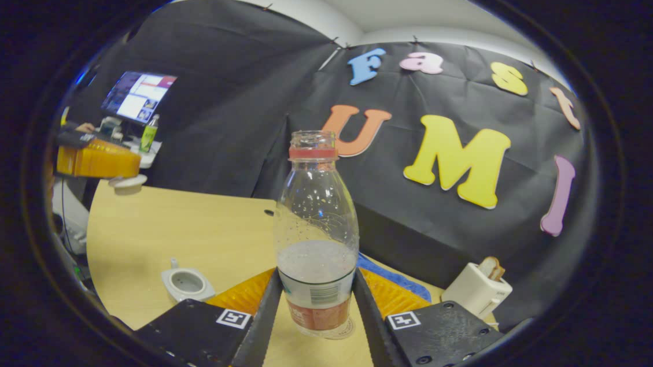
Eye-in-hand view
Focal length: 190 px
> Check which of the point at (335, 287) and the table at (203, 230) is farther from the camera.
The table at (203, 230)
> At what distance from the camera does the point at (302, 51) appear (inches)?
42.7 inches
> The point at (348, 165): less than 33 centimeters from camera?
No
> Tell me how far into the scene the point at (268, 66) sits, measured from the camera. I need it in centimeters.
96.6 centimeters
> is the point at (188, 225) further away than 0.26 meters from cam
Yes
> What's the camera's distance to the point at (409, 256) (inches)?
21.1 inches
